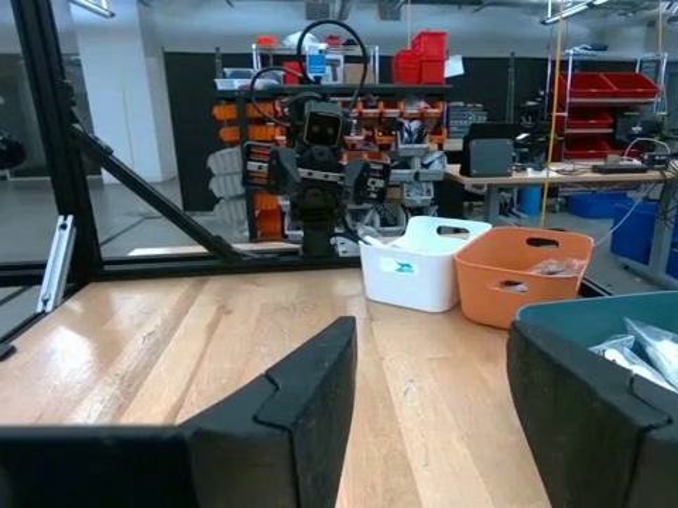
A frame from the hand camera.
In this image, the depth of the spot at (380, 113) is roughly 2206 mm.
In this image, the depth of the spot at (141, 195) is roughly 715 mm.
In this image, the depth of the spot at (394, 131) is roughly 2242 mm.
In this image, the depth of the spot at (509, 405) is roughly 387 mm.
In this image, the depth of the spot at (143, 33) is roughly 4397 mm.
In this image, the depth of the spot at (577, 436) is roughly 70 mm.
